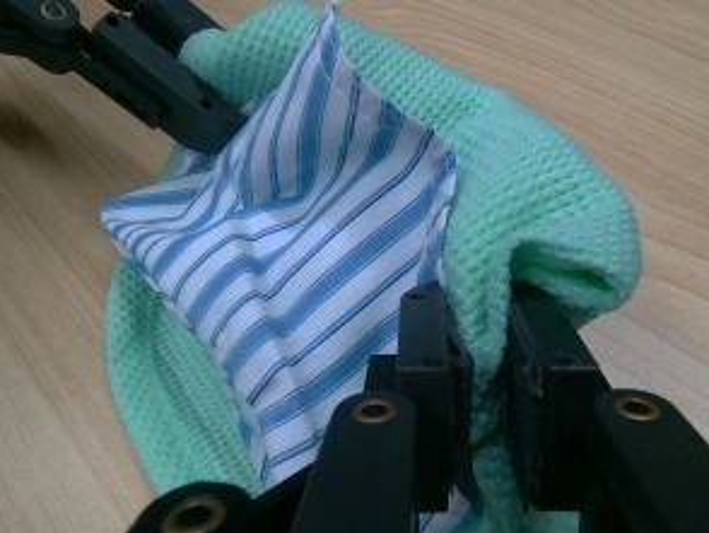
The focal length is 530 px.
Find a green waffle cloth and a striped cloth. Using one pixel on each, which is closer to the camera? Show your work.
Green waffle cloth: at (541, 225), depth ~ 9.2 cm
Striped cloth: at (280, 242), depth ~ 12.4 cm
Compare the depths: 9.2 < 12.4
Answer: green waffle cloth
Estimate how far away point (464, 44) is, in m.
0.222
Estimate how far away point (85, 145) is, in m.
0.205
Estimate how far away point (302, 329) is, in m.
0.108
